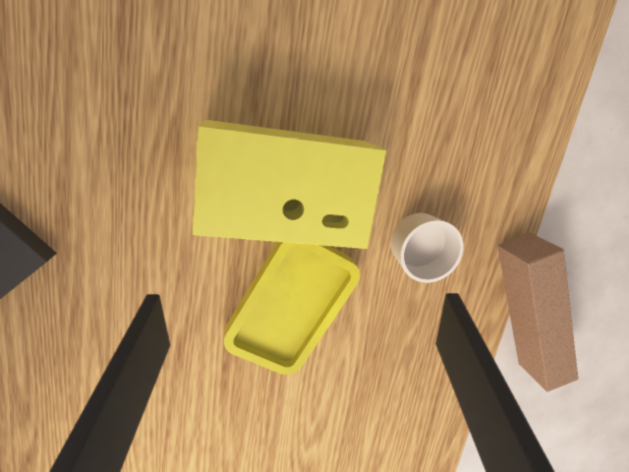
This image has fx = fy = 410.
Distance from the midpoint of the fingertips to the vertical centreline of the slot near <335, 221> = 3.9 centimetres
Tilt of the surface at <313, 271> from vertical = 90°
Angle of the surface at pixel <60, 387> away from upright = 90°
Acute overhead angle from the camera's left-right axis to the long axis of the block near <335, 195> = 8°
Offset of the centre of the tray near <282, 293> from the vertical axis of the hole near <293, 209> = 8.3 centimetres
